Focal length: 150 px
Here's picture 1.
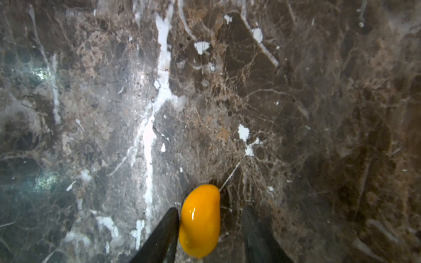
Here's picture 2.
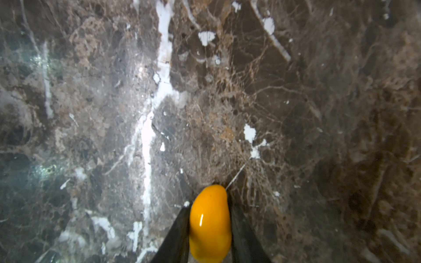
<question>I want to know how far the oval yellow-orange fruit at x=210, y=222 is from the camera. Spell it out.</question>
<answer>eight centimetres</answer>
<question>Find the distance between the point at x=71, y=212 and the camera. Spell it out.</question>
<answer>ten centimetres</answer>
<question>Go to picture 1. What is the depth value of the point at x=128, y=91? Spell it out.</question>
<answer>eleven centimetres</answer>
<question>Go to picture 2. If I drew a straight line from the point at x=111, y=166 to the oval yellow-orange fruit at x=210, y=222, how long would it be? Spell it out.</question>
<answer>seven centimetres</answer>
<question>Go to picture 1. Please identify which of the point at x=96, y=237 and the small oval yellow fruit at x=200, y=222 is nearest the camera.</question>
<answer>the small oval yellow fruit at x=200, y=222</answer>
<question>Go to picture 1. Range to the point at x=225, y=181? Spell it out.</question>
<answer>ten centimetres</answer>
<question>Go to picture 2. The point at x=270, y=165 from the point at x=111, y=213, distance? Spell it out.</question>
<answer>eleven centimetres</answer>
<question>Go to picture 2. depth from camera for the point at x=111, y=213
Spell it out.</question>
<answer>ten centimetres</answer>
